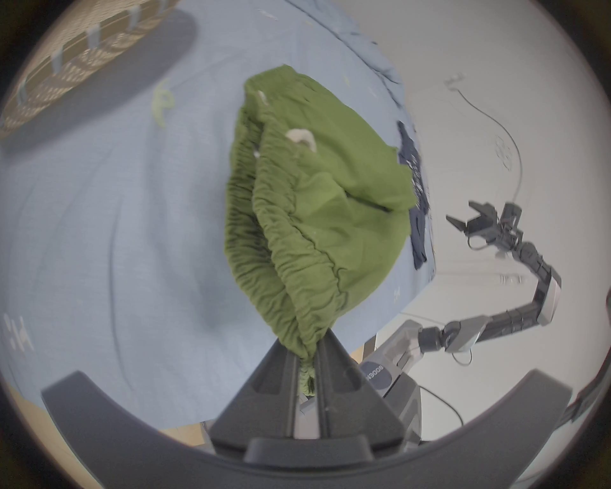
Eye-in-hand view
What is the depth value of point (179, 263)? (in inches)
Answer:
3.9 inches.
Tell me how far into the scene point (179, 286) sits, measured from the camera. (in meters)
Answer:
0.098 meters.
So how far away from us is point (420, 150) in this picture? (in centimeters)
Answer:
86.7 centimeters.
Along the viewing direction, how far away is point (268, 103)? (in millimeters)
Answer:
137 millimeters.
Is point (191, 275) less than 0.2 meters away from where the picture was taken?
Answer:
Yes.
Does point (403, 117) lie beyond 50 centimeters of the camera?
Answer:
Yes.
